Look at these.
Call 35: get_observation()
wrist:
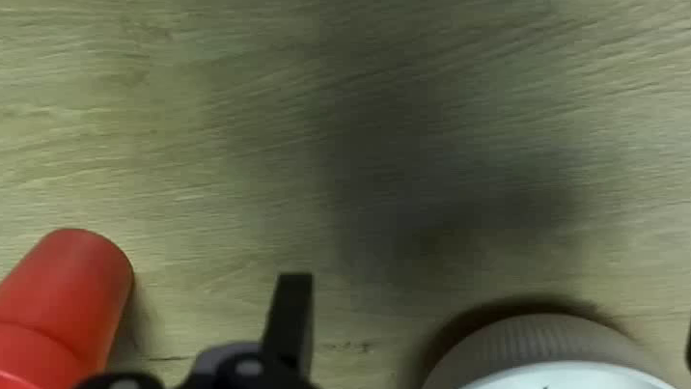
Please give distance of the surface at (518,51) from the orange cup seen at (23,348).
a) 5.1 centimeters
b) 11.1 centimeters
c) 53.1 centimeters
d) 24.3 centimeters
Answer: d
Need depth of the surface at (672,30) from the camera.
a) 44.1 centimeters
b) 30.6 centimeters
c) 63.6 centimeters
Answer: b
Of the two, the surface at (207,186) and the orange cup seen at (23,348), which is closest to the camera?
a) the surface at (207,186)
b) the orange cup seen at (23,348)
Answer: b
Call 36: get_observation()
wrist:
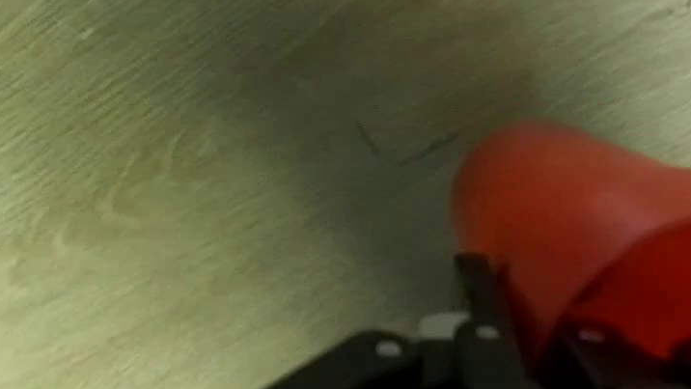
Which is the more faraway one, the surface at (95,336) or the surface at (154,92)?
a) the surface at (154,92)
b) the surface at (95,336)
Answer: b
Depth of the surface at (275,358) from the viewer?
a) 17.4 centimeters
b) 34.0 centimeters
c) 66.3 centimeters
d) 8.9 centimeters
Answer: b
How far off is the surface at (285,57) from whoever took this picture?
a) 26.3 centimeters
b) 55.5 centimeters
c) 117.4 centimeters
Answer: a
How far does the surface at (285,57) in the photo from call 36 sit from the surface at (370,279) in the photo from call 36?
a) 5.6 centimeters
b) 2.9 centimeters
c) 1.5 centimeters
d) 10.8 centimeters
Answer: d
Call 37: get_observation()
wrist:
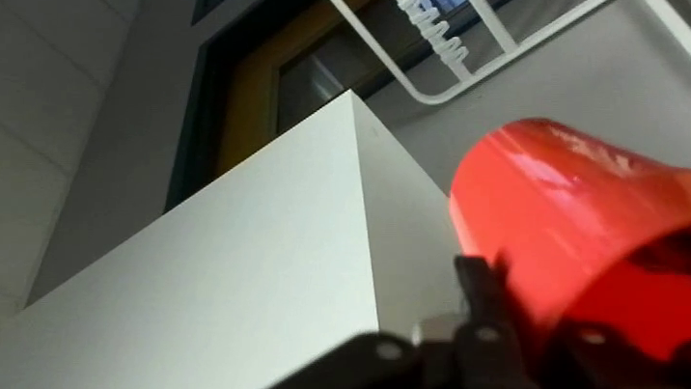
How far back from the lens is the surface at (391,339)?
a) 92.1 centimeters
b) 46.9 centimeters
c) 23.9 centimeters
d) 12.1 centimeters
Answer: d
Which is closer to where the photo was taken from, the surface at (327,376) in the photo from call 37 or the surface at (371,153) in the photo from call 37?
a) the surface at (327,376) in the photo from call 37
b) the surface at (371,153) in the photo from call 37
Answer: a
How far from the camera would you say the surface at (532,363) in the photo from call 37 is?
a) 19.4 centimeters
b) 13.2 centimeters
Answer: b
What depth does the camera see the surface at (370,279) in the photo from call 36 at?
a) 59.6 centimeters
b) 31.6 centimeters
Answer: b
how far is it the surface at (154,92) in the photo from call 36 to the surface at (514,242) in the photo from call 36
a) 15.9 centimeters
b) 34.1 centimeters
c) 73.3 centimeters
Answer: a
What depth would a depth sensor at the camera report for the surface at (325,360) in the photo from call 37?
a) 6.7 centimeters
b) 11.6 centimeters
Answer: b
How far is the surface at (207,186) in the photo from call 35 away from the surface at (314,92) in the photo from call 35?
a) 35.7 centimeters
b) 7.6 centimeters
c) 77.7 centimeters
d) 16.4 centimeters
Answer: b
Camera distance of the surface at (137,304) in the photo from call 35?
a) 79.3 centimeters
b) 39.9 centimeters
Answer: b
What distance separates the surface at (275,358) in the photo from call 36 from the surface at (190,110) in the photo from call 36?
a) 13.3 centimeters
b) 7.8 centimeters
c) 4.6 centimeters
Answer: a
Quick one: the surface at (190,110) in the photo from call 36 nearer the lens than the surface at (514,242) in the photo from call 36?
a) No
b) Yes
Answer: a
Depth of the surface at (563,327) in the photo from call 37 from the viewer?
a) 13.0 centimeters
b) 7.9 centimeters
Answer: a
